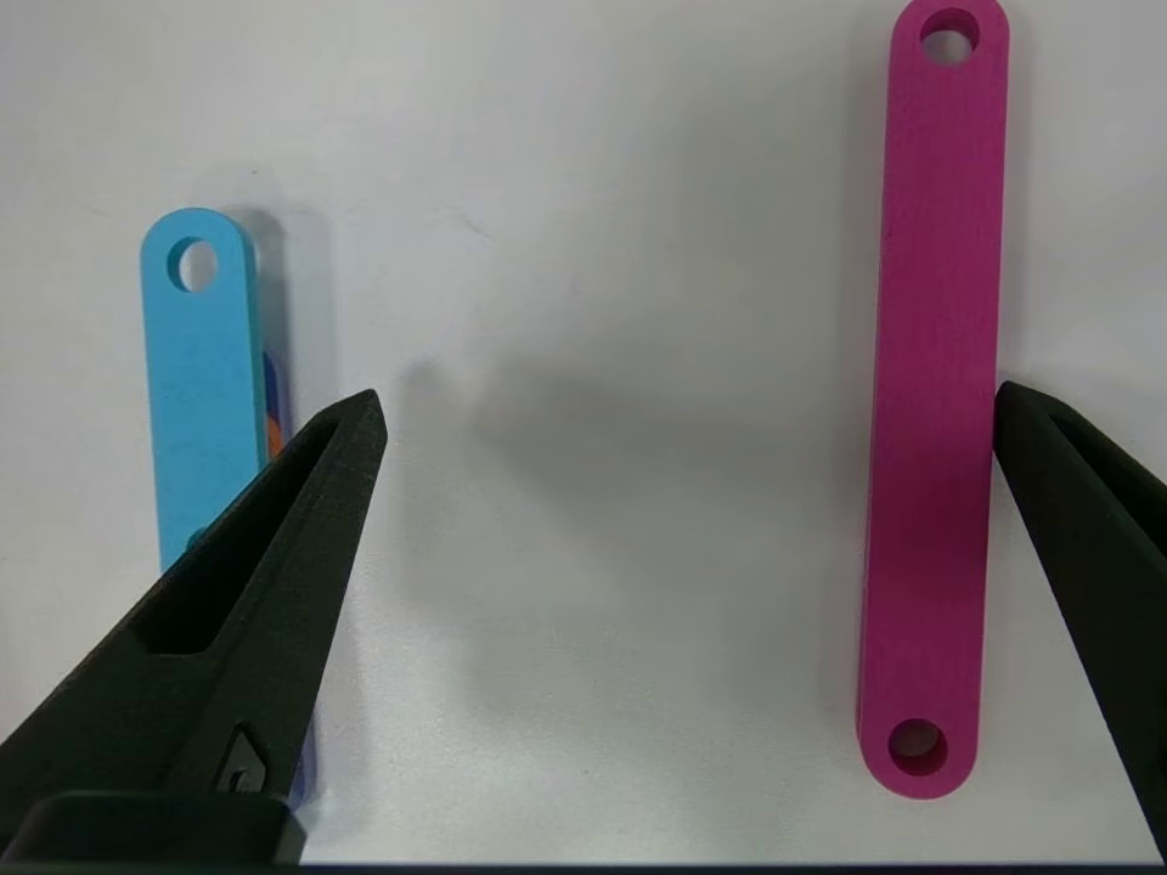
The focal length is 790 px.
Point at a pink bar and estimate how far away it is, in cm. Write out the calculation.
Pixel: (941, 232)
Endpoints: (875, 395), (992, 401)
Size in pixels = √((992 − 875)² + (401 − 395)²) = 117 px
True size ≈ 1.7 cm
Depth = focal length × true size ÷ size in pixels = 790 × 1.7 ÷ 117 = 11.5 cm
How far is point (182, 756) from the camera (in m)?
0.069
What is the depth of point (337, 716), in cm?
14.4
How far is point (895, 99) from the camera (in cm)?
12.3
